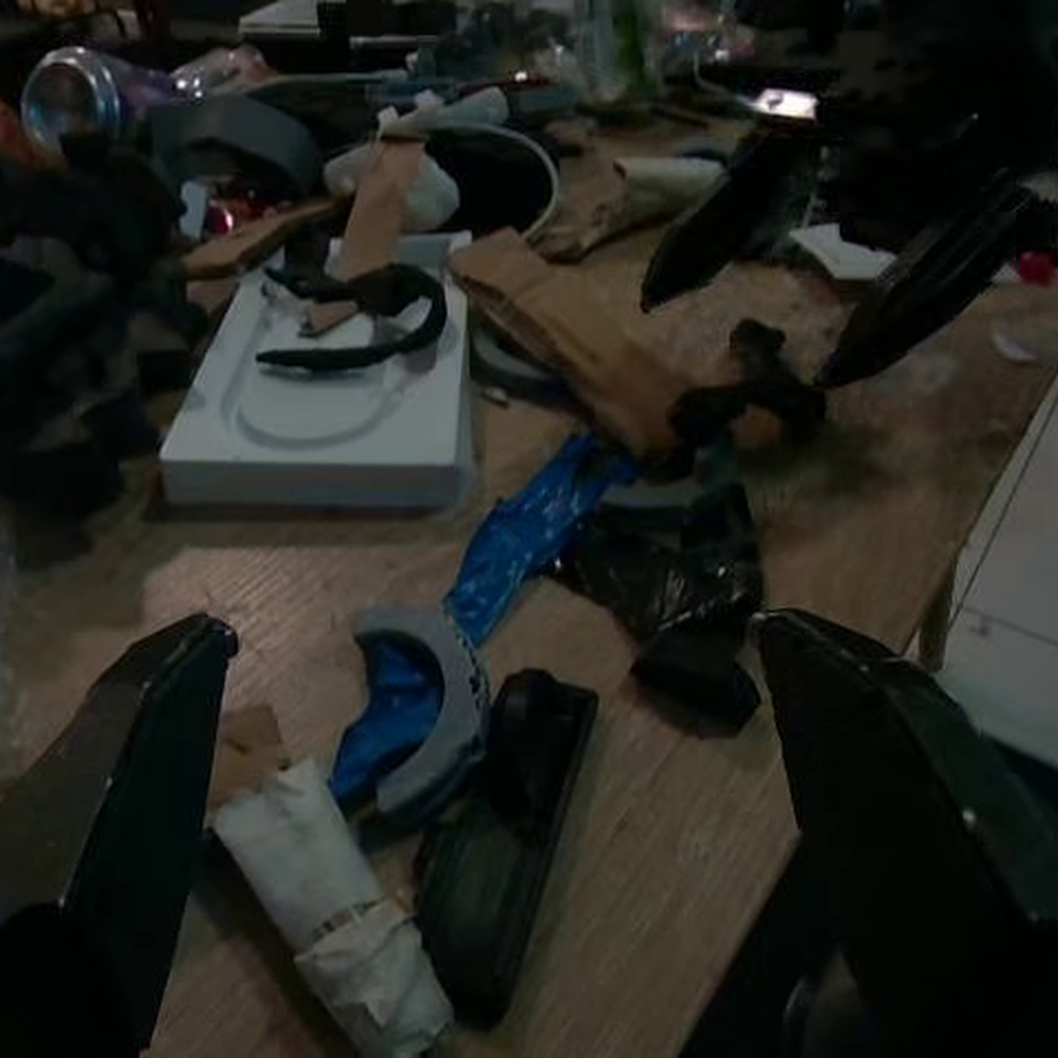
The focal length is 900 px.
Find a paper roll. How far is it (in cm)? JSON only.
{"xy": [331, 893], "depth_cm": 19.0}
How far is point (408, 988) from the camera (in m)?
0.184
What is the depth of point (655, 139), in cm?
56.5
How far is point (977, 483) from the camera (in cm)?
30.8
